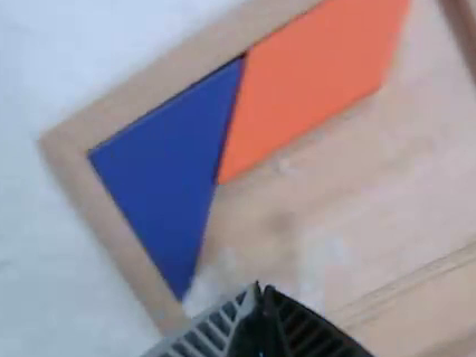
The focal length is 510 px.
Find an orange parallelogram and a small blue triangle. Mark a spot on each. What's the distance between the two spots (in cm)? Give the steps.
Orange parallelogram: pixel (327, 59), depth ≈ 12.0 cm
Small blue triangle: pixel (156, 167), depth ≈ 12.8 cm
Offset across the image ≈ 4.9 cm
Depth offset = 12.8 - 12.0 = 0.8 cm
Total distance = √(offset across the image² + depth offset²) = √(4.9² + 0.8²) = 5.0 cm
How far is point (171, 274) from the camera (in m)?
0.14
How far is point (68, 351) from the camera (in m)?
0.15
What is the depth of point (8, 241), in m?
0.14
